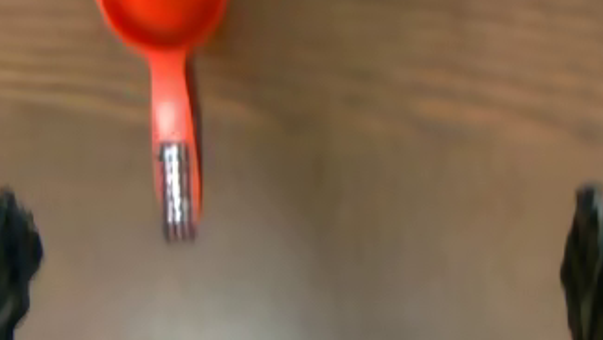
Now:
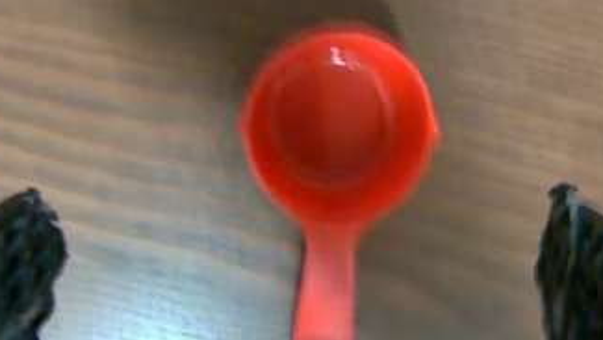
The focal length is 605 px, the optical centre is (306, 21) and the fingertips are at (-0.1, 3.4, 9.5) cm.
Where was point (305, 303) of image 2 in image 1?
[153, 109]
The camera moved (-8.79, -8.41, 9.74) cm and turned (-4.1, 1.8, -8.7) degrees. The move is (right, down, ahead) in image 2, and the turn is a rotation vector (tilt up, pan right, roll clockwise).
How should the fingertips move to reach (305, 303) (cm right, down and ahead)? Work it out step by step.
Match in image 1: (153, 109)
Lens distortion: small
Without the rotation = (153, 109) rotated by (4.1, -1.8, 8.7) degrees = (125, 40)
Disparity in y = 40 - 303 = -263 px
Pixels from centre = 40 - 21 = 19 px
Depth = (focal length * move down - pixels from centre * move ahead) / disparity = (605 * (-8.41) - 19 * 9.74) / (-263) = (-5088.05 - 185.06) / (-263) = -5273.11 / (-263) = 20.0 cm
Right of the camera = (x - centre x) * depth / focal length = (305 - 306) * 20.0 / 605 = 0.0 cm
Down from the camera = (y - centre y) * depth / focal length = (303 - 21) * 20.0 / 605 = 9.3 cm
From the fingertips = (right, down, depth) - fingertips = (0.0, 9.3, 20.0) - (-0.1, 3.4, 9.5) = (0.1, 5.9, 10.5) cm
Is that point where the fingertips would close? no
